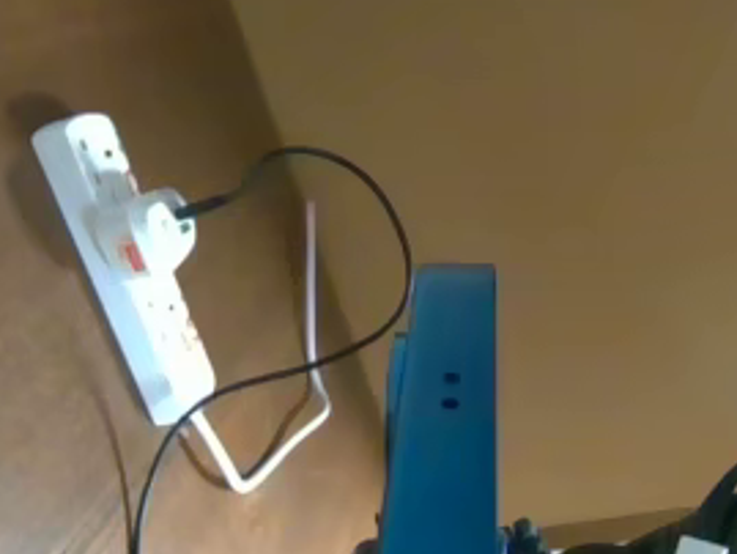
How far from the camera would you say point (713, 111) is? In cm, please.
Close to 81.2 cm.

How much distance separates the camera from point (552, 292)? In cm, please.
Around 92.1 cm.

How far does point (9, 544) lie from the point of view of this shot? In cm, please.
Looks like 46.2 cm.

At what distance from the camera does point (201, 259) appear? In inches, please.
Looks like 28.5 in.

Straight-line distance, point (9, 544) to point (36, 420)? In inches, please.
Approximately 2.7 in.

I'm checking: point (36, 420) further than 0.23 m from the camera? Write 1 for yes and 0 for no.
1

